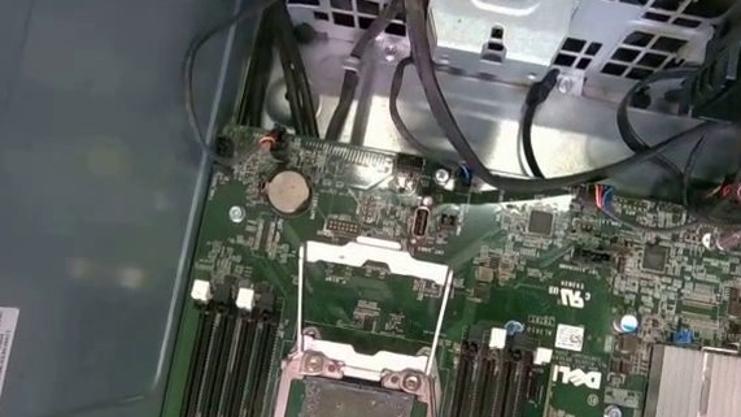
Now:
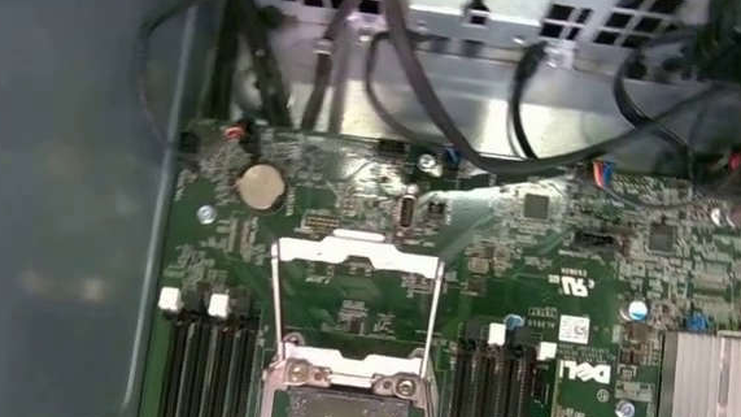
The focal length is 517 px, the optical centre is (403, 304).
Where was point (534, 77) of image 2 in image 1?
[545, 101]
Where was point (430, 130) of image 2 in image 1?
[445, 147]
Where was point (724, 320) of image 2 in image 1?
[709, 336]
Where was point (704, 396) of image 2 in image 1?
[685, 406]
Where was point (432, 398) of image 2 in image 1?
[435, 393]
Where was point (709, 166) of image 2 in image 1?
[703, 193]
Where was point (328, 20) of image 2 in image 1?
[357, 38]
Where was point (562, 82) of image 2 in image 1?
[571, 107]
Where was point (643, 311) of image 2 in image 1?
[633, 324]
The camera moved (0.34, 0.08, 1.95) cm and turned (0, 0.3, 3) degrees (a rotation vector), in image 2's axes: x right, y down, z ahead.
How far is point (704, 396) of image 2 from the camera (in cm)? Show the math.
Same point in image 1: (685, 406)
Lens distortion: small
Corrected for the turn = (685, 406) rotated by (0, -0.3, -3) degrees = (686, 391)
Parallax in x = 686 - 704 = -18 px
Pixels from centre = 686 - 403 = 283 px
Depth = (focal length · move right - pixels from centre · move ahead) / parallax = (517 · 0.34 - 283 · 1.95) / (-18) = (175.78 - 551.85) / (-18) = -376.07 / (-18) = 20.9 cm
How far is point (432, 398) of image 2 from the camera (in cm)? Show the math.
Same point in image 1: (435, 393)
Lens distortion: small
Corrected for the turn = (435, 393) rotated by (0, -0.3, -3) degrees = (437, 391)
Parallax in y = 391 - 398 = -7 px, too small to triangulate
Depth by eye ≈ 22.3 cm
